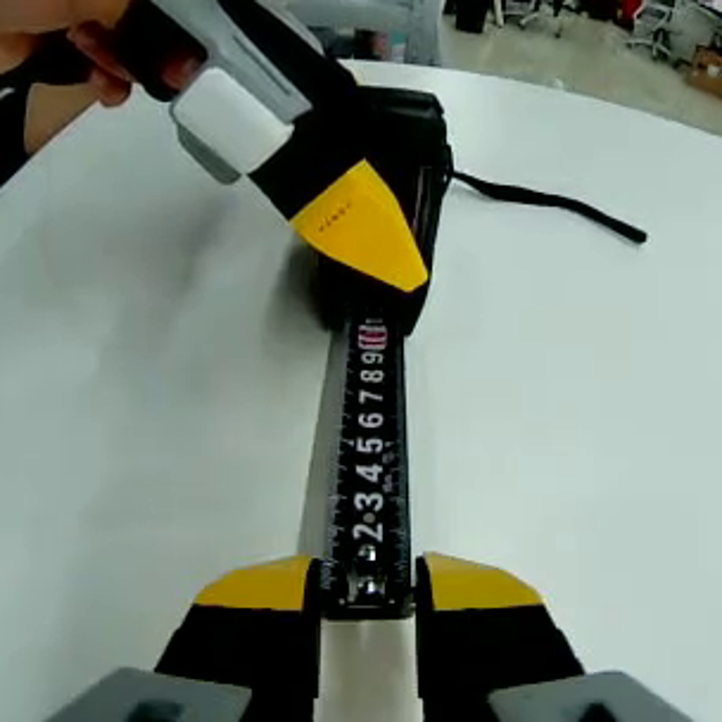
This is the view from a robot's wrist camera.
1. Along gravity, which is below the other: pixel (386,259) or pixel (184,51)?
pixel (386,259)
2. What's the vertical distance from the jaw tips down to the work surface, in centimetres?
about 2.3cm
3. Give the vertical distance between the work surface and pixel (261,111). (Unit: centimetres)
about 9.8cm
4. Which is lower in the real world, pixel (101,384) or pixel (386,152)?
pixel (101,384)
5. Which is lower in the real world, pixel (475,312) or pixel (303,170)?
pixel (475,312)
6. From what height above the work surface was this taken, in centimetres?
about 15.6cm
